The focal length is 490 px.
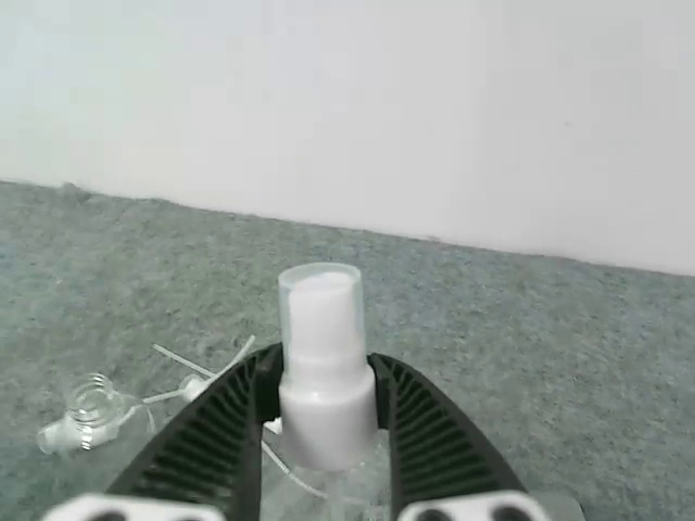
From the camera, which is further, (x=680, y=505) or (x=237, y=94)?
(x=237, y=94)

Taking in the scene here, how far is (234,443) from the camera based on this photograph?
93 mm

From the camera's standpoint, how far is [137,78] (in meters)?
0.408

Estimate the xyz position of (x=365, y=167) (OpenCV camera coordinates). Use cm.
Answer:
(1.9, -7.8, 42.6)

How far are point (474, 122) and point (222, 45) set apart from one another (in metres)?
0.207

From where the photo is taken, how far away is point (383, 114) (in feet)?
1.309

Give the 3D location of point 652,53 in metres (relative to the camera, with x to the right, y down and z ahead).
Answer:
(0.212, -0.140, 0.338)

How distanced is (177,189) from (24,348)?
0.187 meters

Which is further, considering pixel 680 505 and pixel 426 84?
pixel 426 84

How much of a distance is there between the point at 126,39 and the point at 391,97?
21.5cm

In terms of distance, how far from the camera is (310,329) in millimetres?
110

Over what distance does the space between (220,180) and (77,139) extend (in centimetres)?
13.4

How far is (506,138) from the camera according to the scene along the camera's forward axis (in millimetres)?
398

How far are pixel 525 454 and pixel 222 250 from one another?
0.274 meters

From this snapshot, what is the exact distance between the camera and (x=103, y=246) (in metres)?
0.422

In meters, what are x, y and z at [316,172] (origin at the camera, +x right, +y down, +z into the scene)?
(-0.024, -0.076, 0.434)

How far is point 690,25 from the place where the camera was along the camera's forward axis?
315 mm

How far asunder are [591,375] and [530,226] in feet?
0.491

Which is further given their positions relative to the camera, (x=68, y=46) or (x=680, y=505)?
(x=68, y=46)

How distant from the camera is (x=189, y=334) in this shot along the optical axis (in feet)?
1.147

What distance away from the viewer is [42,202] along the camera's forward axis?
478 mm
